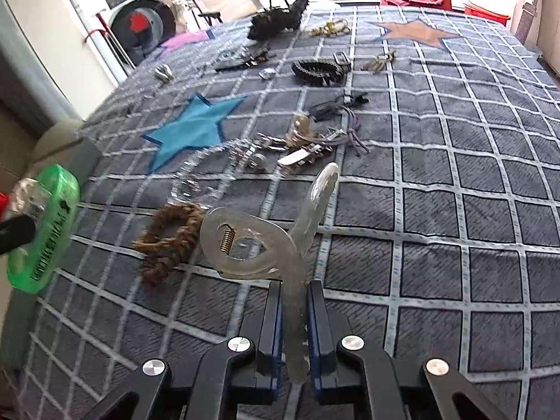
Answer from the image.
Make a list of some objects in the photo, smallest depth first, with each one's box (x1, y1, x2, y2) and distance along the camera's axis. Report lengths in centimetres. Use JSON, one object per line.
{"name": "brown braided hair tie", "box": [131, 204, 204, 285], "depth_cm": 16.8}
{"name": "black hair clip", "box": [343, 92, 369, 107], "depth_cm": 22.9}
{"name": "gold hair clip", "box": [307, 19, 350, 37], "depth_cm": 34.2}

